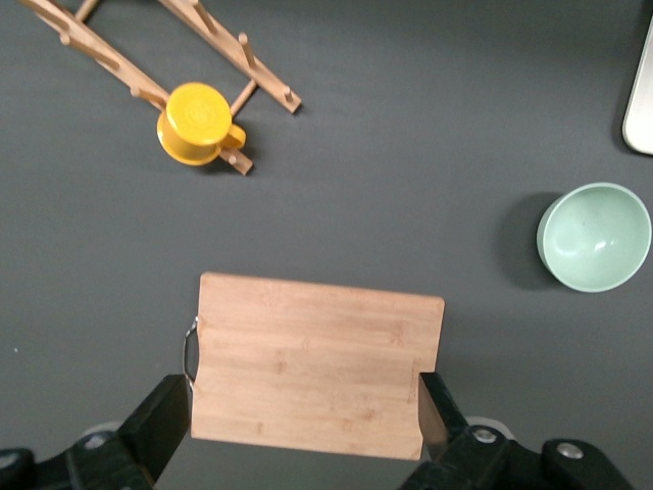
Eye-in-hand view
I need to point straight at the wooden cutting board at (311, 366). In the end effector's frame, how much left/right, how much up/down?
Left 0.015 m, then down 0.132 m.
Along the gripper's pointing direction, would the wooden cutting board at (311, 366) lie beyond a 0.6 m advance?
No.
